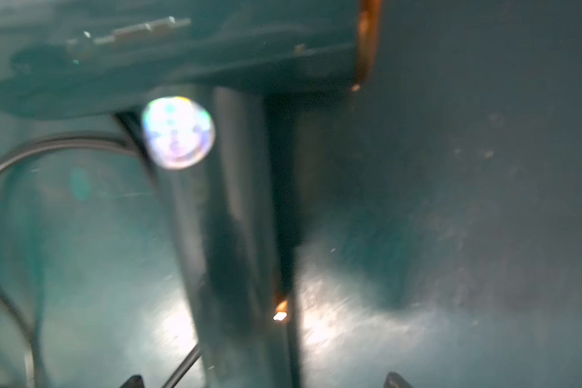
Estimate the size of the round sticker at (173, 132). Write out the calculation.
Actual span ≈ 2.0 cm
Opposite edges: (146, 139), (213, 123)
Span in the image = √((213 - 146)² + (139 - 123)²) = 69 px
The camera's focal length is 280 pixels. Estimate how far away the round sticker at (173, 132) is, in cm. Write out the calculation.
Depth = focal length · actual span / span in the image = 280 · 2.0 / 69 = 8.1 cm
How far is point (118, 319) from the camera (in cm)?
16.0
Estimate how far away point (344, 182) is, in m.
0.113
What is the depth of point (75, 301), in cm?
16.4
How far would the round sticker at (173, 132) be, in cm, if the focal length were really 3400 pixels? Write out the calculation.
Depth = focal length · actual span / span in the image = 3400 · 2.0 / 69 = 98.6 cm
